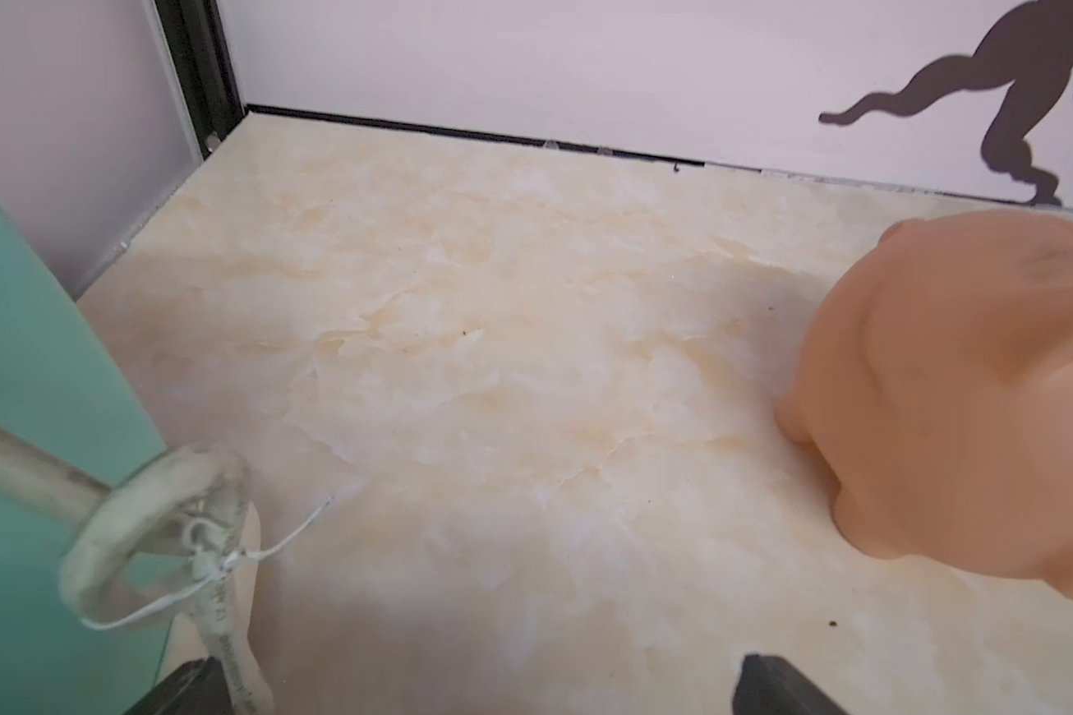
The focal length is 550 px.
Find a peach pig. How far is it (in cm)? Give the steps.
Location: (1014, 410)
Edge pixels: (991, 575), (1066, 222)
Span in pixels = sqrt((1066 - 991)^2 + (575 - 222)^2) = 361 px
Real span ≈ 10.1 cm
Depth = focal length * real span / span in pixels = 550 * 10.1 / 361 = 15.4 cm
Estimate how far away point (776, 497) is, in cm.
22.1
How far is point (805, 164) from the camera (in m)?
0.427
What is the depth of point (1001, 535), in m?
0.157
